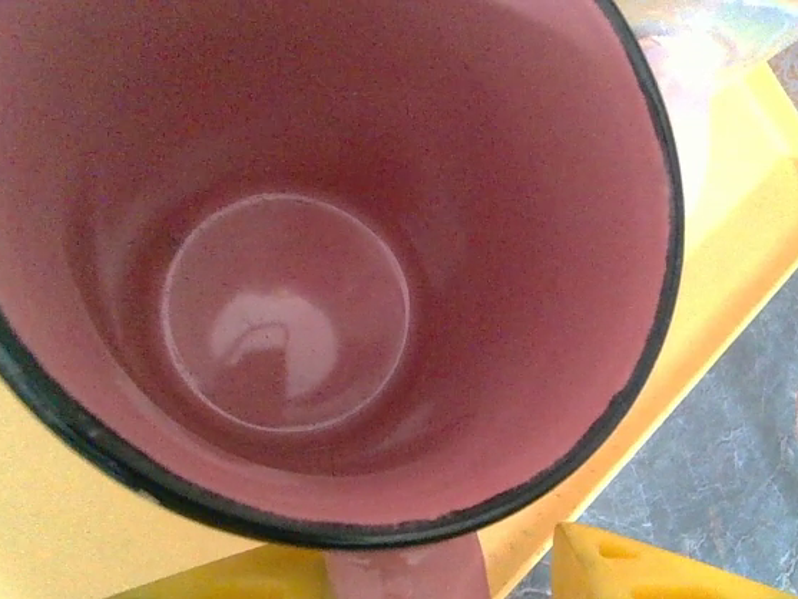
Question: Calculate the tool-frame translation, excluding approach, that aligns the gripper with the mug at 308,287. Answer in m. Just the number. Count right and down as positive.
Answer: (-0.037, -0.023)

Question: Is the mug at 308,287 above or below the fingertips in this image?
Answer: above

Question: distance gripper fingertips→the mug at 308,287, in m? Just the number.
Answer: 0.076

